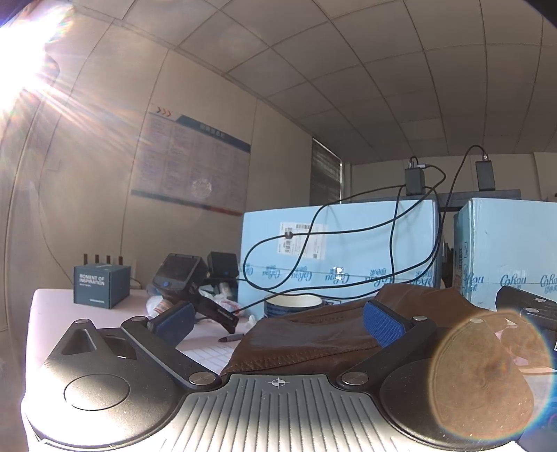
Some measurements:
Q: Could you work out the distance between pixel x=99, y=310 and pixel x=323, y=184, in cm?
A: 362
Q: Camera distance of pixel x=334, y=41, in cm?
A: 165
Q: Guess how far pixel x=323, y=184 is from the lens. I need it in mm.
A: 3801
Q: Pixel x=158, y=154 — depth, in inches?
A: 72
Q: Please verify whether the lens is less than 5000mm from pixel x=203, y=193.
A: yep
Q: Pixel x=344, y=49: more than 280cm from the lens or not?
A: nope
